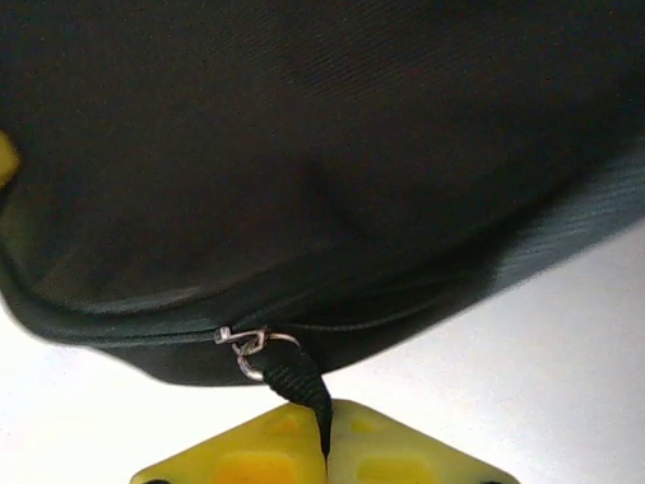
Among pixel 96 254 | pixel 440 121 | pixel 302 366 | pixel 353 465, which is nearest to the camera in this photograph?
pixel 353 465

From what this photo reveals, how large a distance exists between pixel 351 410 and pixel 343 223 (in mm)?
55

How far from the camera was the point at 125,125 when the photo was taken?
160 mm

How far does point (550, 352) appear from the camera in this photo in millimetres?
129

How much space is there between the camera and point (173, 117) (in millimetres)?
153

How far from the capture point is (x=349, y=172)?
0.13m

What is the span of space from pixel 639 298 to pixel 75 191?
0.545 feet

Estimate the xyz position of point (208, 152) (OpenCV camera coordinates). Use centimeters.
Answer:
(-3.4, -2.7, 14.8)

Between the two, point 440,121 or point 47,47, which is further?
point 47,47

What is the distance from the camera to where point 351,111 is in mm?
131

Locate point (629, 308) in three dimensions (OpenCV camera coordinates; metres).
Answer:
(0.073, 0.016, 0.118)

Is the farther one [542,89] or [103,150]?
[103,150]

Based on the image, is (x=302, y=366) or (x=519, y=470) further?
(x=519, y=470)

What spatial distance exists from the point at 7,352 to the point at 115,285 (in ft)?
0.69

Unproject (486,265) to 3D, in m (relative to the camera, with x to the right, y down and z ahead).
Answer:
(0.038, 0.005, 0.116)

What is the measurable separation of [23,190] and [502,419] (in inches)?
6.68

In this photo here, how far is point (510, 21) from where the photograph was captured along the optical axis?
0.379 feet

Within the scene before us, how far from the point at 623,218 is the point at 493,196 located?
2.9cm

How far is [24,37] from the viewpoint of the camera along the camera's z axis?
6.91 inches

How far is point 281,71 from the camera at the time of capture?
138 millimetres

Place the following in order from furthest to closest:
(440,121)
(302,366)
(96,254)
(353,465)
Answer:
(96,254) > (440,121) > (302,366) > (353,465)

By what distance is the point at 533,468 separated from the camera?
0.13 metres

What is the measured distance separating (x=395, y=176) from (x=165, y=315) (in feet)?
0.24
